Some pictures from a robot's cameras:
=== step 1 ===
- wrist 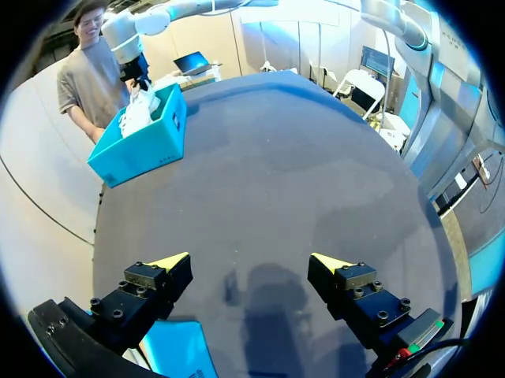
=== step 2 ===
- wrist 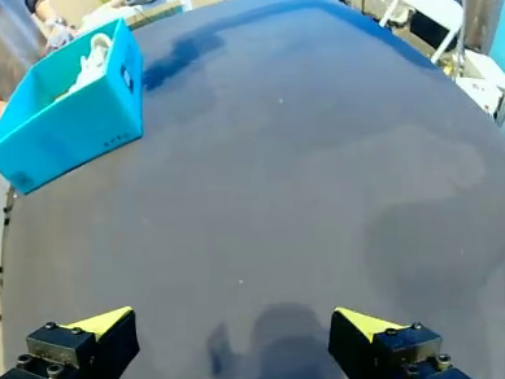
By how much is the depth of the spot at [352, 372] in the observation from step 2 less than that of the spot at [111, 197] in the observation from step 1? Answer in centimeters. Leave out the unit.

32.0

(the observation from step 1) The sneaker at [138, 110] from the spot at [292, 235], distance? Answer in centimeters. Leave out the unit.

58.3

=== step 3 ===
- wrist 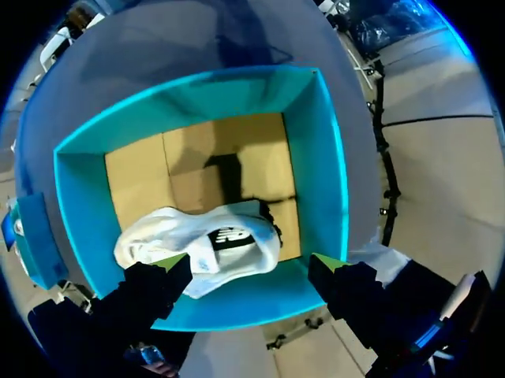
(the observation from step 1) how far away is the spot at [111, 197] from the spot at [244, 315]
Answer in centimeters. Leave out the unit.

51.3

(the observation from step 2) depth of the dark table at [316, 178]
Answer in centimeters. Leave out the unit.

34.9

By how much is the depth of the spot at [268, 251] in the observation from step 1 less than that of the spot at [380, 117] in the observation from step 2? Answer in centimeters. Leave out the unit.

11.9

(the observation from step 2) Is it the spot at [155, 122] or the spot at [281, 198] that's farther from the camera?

spot at [155, 122]

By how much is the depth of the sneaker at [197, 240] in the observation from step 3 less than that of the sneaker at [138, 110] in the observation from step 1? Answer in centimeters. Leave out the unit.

22.7

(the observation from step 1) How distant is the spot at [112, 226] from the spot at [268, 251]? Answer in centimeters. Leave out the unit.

42.1

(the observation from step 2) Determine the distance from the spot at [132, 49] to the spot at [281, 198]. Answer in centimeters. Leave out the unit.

51.6

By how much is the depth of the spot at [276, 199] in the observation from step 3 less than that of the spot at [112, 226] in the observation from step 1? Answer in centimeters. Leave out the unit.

4.9

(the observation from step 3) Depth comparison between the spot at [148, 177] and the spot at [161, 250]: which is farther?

spot at [148, 177]

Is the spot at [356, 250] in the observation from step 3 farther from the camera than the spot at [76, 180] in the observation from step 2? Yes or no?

no

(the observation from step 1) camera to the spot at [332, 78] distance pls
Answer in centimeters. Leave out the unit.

142.4

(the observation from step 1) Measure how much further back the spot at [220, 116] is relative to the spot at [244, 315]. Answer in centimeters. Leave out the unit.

33.1

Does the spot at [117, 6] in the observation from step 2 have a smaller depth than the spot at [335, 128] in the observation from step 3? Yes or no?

no

